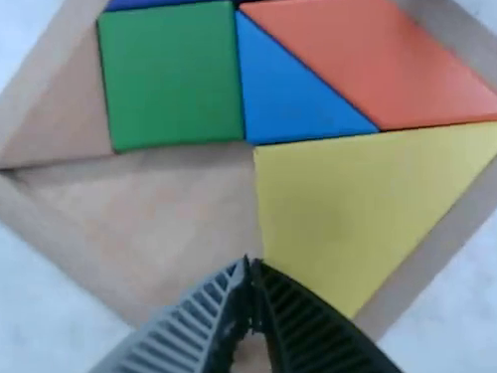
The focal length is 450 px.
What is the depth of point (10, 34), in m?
0.13
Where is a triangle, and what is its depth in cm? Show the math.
Location: (291, 104)
Edge pixels: (249, 142), (309, 70)
Apparent size = √((309 - 249)² + (142 - 70)²) = 94 px
True size ≈ 2.3 cm
Distance = focal length · true size / apparent size = 450 · 2.3 / 94 = 11.0 cm
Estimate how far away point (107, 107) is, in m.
0.12
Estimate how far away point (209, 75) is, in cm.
11.4
